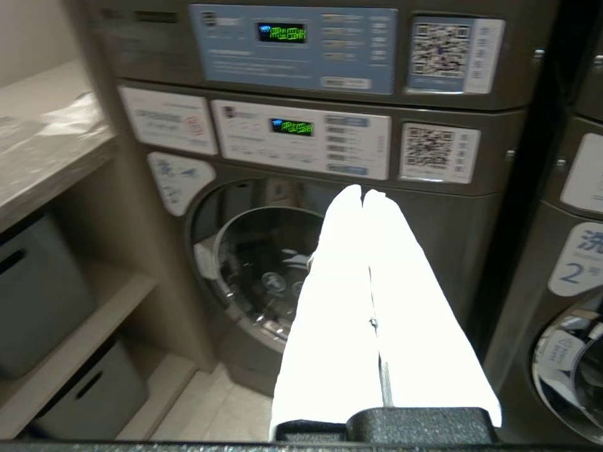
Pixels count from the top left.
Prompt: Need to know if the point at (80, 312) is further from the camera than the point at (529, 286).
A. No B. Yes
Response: B.

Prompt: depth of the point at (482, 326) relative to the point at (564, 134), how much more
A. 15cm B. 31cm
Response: B.

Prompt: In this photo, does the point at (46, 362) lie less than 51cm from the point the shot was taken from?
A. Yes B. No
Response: B.

